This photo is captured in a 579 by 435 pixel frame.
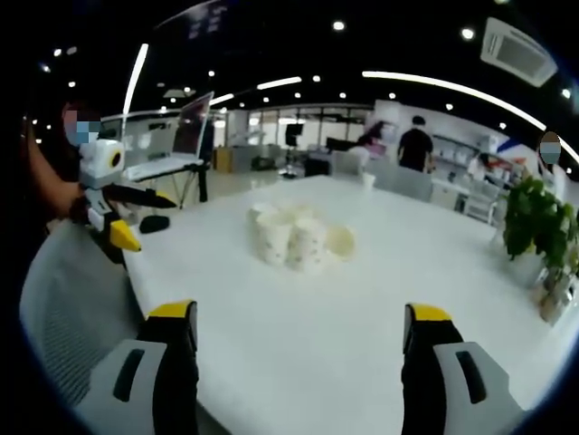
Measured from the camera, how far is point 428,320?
71 mm

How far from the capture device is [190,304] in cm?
9.3

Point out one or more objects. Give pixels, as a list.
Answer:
- tipped cup (341,241)

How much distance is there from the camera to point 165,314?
78mm

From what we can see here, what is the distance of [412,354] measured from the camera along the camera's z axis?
2.33 inches

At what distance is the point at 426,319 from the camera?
0.235 ft

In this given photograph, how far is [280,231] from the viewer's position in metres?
0.39
